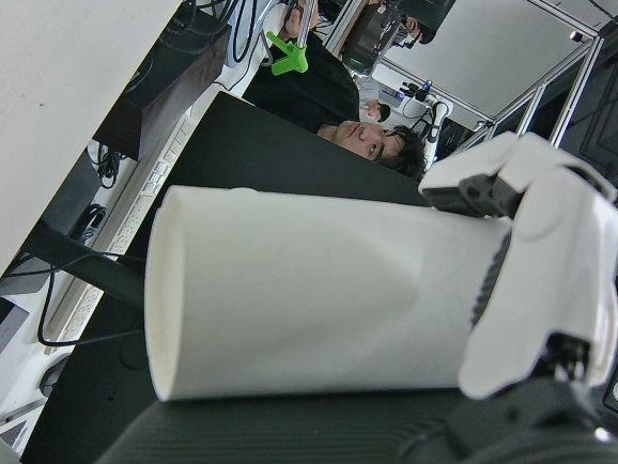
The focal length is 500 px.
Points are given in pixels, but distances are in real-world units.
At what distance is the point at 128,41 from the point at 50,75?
0.095 m

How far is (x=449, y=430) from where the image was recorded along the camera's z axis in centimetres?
8.1

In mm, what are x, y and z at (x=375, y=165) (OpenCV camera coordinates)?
(85, -85, 632)

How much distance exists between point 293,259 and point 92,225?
65.4cm

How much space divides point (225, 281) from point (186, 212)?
0.71 inches

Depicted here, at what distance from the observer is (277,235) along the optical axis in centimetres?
10.7

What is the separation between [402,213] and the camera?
12.4 cm

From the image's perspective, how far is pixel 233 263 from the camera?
0.100m

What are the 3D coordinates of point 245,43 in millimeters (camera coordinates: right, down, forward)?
(-112, -331, 870)

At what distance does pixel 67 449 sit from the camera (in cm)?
59.6

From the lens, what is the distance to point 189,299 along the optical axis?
3.77 inches

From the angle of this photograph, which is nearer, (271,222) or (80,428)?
(271,222)

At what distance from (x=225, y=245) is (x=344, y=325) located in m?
0.030

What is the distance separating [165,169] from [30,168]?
43.4 cm

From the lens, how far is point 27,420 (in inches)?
34.08

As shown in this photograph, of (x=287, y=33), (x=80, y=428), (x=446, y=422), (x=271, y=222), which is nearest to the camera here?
(x=446, y=422)

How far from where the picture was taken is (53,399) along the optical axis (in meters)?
0.600

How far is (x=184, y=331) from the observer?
0.095m

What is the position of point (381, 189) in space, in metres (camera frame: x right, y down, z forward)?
(0.091, -0.053, 0.624)

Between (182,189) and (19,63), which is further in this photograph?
(19,63)

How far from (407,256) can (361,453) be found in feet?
0.153

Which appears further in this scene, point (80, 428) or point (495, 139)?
point (80, 428)

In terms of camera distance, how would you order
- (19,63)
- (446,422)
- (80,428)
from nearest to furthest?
(446,422) → (19,63) → (80,428)
